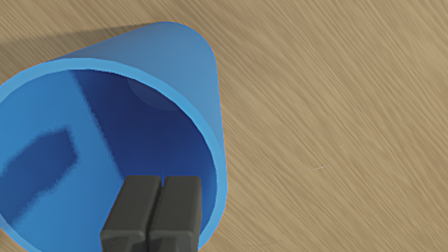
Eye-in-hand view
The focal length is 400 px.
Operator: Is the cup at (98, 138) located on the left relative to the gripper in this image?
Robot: Yes.
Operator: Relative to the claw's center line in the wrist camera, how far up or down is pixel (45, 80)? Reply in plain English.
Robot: The tool-frame vertical offset from the gripper line to pixel (45, 80) comes out to 1.7 cm up.
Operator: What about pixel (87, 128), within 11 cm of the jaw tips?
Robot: Yes.
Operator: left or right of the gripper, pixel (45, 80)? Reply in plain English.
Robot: Aligning the TCP with pixel (45, 80) requires a shift to the left.
